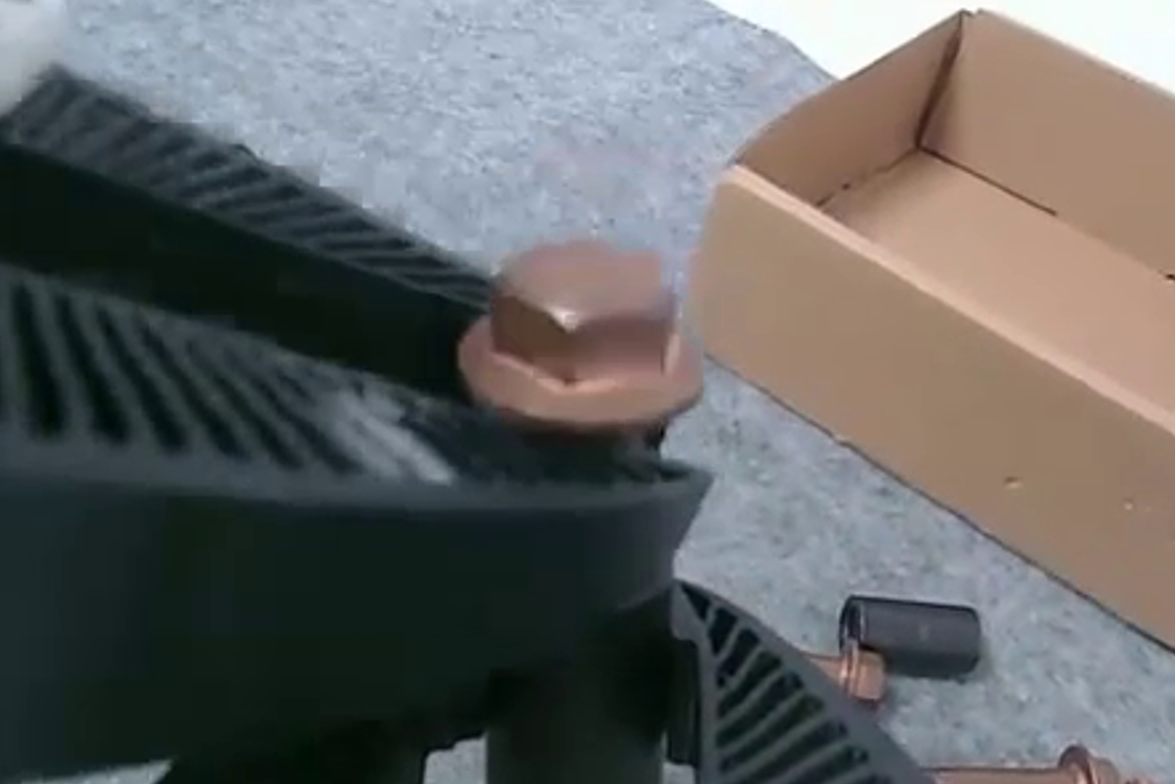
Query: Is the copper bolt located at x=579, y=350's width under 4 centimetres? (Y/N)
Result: Y
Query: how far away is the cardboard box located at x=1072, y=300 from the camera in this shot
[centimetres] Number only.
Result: 45.7
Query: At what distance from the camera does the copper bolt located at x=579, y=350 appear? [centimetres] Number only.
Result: 9.9
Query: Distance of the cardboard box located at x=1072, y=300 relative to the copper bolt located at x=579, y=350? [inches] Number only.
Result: 15.6
